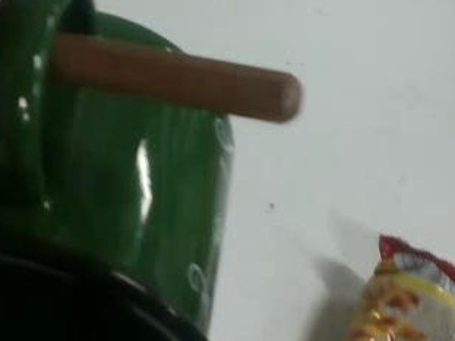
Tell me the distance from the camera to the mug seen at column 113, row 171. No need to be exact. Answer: 0.18 m.
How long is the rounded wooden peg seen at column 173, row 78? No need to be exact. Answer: 0.05 m.
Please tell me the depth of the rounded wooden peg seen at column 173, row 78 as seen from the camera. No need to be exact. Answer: 0.16 m.
